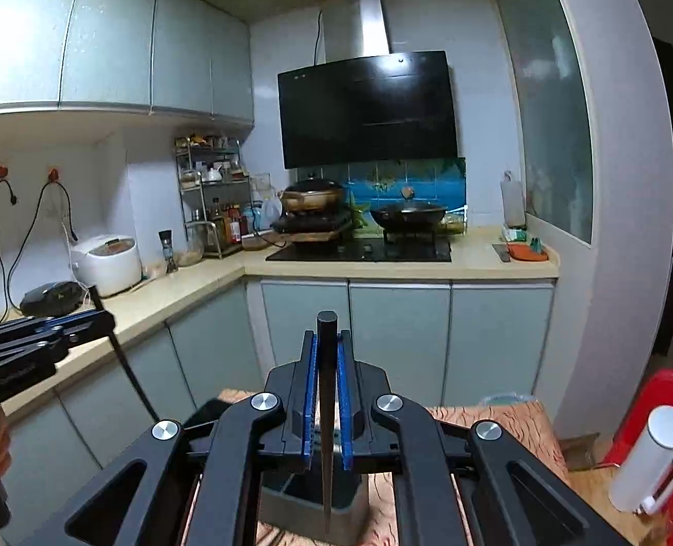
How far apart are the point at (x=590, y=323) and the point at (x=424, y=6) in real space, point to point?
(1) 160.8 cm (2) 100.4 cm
1
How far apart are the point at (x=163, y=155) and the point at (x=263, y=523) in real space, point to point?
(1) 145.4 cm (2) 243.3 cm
1
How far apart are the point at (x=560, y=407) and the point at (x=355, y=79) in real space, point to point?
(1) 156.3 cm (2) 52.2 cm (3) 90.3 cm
1
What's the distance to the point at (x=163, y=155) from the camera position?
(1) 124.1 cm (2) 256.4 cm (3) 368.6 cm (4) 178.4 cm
1
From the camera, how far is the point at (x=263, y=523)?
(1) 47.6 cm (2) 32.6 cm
2
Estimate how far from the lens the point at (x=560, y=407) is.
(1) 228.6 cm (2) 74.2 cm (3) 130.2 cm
2
